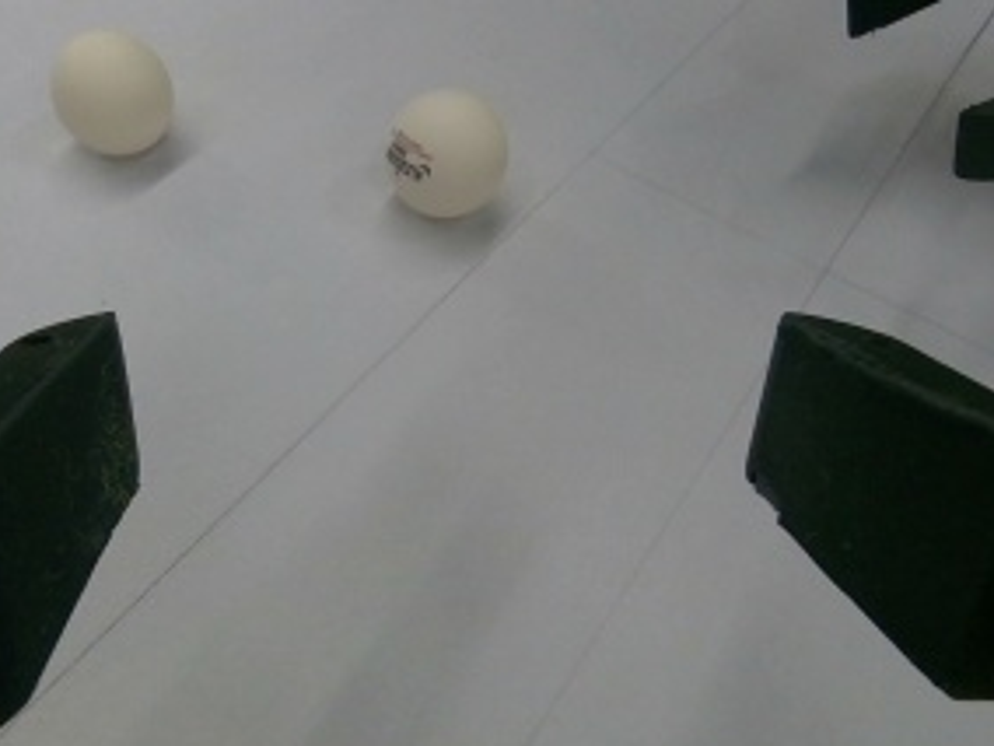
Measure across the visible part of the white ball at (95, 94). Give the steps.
Physical size ≈ 3.8 cm
Opposite edges: (54, 94), (173, 94)
Size in pixels = 173 − 54 = 119 px
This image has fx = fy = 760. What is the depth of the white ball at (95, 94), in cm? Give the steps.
Distance from the camera = focal length × physical size / size in pixels = 760 × 3.8 / 119 = 24.3 cm
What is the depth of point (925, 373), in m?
0.08
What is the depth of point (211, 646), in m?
0.18
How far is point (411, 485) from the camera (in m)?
0.20
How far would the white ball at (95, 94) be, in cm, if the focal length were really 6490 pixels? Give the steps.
Distance from the camera = focal length × physical size / size in pixels = 6490 × 3.8 / 119 = 207.2 cm
